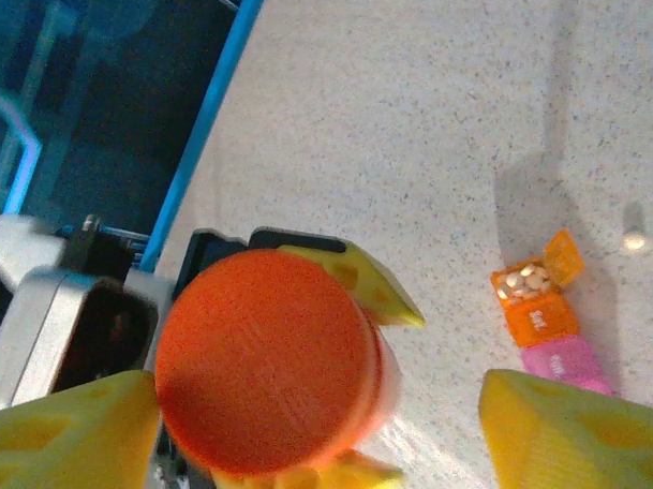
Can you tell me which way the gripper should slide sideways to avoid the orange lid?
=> right
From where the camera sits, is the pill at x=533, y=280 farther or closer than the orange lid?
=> farther
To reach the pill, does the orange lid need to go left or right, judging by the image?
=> right
